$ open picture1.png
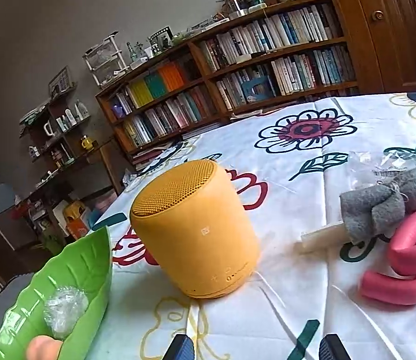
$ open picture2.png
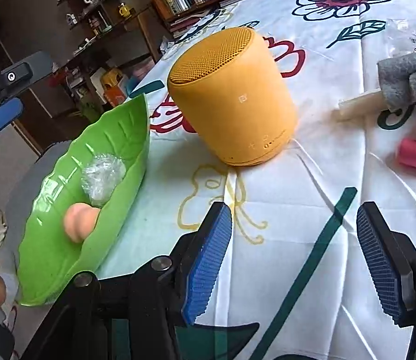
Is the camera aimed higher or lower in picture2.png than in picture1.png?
lower

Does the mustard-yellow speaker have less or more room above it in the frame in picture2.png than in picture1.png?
less

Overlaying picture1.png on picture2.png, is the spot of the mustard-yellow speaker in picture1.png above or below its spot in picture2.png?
below

